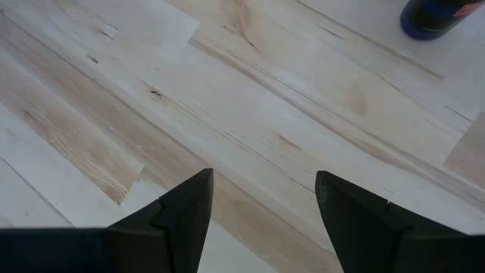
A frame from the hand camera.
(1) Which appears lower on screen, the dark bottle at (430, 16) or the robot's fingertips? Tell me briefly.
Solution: In the image, the robot's fingertips appear lower than the dark bottle at (430, 16).
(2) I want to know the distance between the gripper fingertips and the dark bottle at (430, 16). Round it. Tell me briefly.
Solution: That's about 15 cm.
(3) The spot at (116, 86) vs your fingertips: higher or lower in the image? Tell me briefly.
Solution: In the image, the spot at (116, 86) appears higher than the fingertips.
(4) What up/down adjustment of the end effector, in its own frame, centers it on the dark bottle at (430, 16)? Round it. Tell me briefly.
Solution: Shift 7 cm up.
